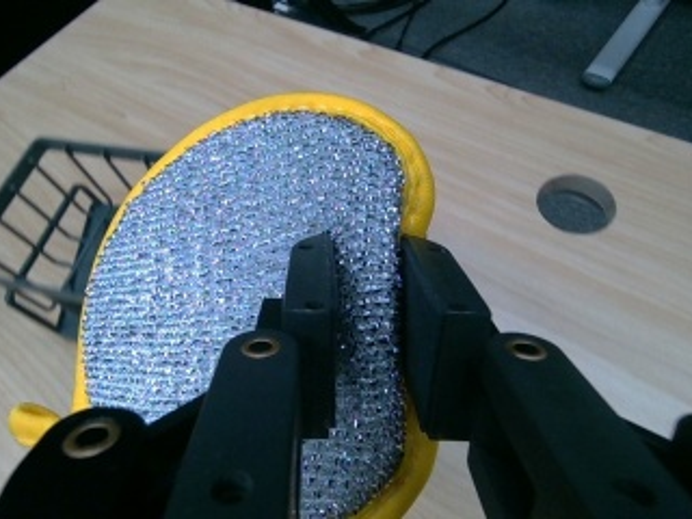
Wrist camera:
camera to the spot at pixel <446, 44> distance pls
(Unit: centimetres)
about 144.2 centimetres
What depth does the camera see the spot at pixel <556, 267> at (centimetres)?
about 30.5 centimetres
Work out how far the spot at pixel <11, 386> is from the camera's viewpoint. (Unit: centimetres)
about 30.3 centimetres
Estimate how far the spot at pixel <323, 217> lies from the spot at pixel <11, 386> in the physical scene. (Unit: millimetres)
about 314 millimetres
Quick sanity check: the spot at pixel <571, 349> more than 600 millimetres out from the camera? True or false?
false
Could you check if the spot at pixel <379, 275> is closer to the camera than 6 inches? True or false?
true
